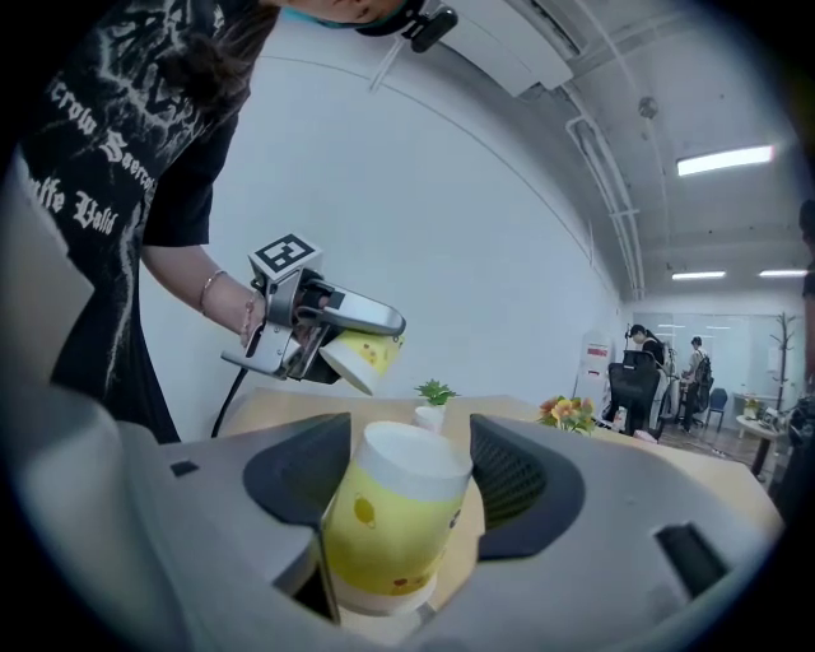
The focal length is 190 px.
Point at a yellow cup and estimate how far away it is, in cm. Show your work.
Location: (358, 357)
Endpoints: (338, 336), (388, 367)
Apparent size = √((388 - 338)² + (367 - 336)²) = 59 px
Actual size ≈ 5.9 cm
Distance = focal length · actual size / apparent size = 190 · 5.9 / 59 = 19.0 cm
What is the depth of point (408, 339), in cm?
66.4
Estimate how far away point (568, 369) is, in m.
1.375
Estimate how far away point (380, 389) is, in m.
0.616
